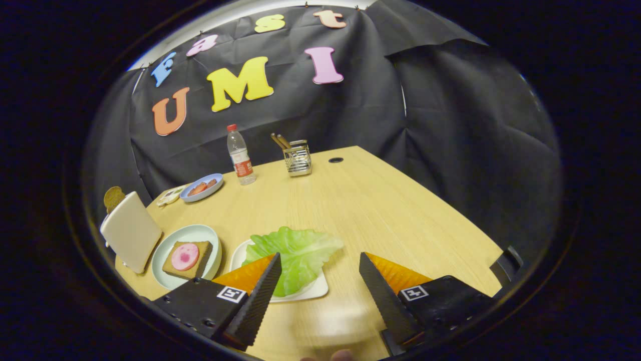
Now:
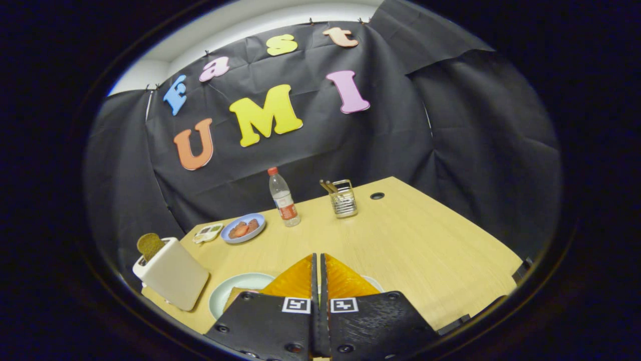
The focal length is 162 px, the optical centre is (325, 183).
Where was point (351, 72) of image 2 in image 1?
[331, 49]
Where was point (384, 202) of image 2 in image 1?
[341, 166]
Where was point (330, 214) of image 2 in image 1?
[285, 173]
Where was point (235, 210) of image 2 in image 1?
[200, 174]
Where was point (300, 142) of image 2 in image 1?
[268, 108]
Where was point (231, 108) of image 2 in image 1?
[208, 77]
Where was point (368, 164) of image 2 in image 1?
[335, 134]
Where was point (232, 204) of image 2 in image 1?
[198, 168]
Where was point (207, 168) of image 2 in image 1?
[178, 133]
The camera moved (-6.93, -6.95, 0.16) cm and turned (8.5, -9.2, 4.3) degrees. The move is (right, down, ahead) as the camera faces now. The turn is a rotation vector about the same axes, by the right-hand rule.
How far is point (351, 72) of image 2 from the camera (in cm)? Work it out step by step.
Match in image 1: (331, 49)
Lens distortion: too large to triangulate
Depth by eye ≈ 68.4 cm
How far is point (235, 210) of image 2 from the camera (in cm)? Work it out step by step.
Match in image 1: (200, 174)
Lens distortion: too large to triangulate
Depth by eye ≈ 82.7 cm
